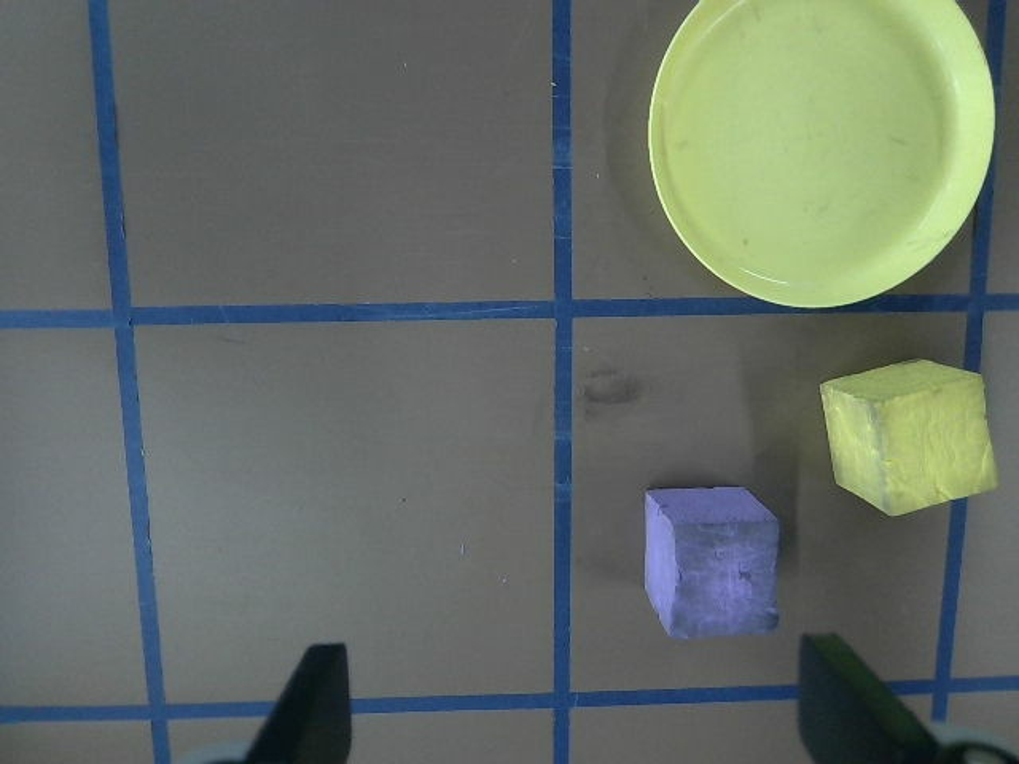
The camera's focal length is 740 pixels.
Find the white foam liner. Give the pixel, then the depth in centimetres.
not visible
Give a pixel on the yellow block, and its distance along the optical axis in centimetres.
[909, 435], 36.9 cm
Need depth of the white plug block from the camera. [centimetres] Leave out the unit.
can't see any white plug block
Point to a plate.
[817, 145]
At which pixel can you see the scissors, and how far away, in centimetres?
not in view
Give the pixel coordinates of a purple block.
[714, 559]
